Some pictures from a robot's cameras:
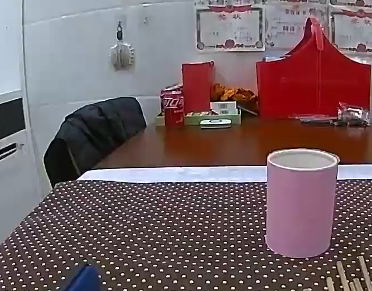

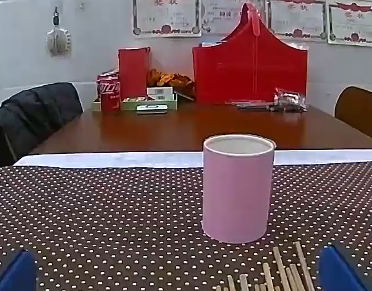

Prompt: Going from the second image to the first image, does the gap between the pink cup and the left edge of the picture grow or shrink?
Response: Grow

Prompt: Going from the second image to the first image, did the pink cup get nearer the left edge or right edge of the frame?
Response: Right edge

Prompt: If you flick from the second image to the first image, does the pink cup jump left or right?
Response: Right

